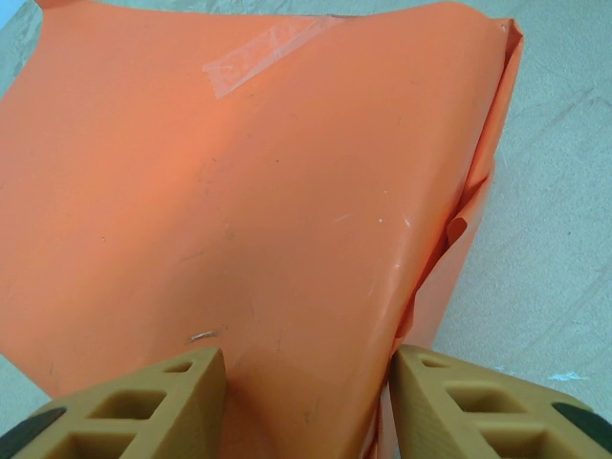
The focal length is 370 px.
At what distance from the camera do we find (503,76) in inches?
4.19

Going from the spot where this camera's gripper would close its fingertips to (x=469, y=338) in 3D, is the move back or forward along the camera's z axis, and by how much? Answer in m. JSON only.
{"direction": "forward", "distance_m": 0.046}

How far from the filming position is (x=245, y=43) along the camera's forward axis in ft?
0.426

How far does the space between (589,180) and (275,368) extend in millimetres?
142

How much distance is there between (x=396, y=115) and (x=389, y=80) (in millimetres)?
11

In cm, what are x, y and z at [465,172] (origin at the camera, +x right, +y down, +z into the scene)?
(4.2, -1.4, 9.6)

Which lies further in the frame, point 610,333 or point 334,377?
point 610,333

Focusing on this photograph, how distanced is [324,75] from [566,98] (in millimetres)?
118

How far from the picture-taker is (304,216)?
0.097 meters

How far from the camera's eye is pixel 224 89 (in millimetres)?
126

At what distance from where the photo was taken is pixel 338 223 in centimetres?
9.3

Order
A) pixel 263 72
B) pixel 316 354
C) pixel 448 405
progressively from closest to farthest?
pixel 448 405 → pixel 316 354 → pixel 263 72

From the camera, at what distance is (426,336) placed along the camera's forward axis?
10.6 centimetres

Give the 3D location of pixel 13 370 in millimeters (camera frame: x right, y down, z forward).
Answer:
(-170, 84, 217)

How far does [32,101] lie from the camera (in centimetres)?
16.5

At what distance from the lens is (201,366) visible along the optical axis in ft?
0.261

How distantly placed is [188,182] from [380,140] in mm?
60

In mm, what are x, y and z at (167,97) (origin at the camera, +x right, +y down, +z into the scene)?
(-49, -47, 135)

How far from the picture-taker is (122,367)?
0.338ft

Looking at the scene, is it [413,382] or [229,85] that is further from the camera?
[229,85]

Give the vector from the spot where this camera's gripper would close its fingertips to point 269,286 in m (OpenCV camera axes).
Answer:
(-0.009, -0.019, 0.000)

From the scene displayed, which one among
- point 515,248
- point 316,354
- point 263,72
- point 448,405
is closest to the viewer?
point 448,405

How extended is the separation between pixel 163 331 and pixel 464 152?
92 mm

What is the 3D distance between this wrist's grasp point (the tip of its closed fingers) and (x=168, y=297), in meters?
0.043

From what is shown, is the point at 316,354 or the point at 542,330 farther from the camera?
the point at 542,330

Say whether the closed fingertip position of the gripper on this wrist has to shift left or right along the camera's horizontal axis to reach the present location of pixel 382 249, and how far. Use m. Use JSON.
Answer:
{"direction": "right", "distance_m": 0.018}

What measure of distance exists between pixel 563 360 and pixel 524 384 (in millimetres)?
77
